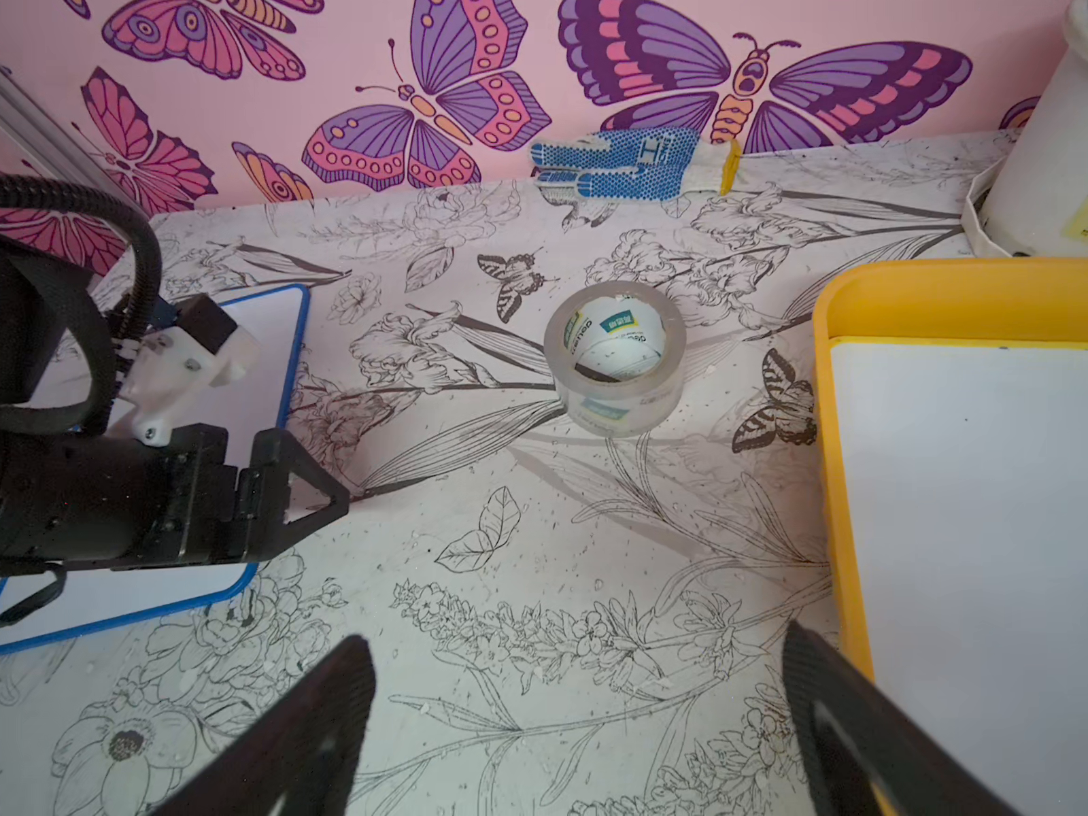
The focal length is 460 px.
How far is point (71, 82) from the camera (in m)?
0.510
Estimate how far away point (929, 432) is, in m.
0.277
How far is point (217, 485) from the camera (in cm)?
23.7
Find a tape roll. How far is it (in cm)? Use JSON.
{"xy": [613, 338], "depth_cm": 38.7}
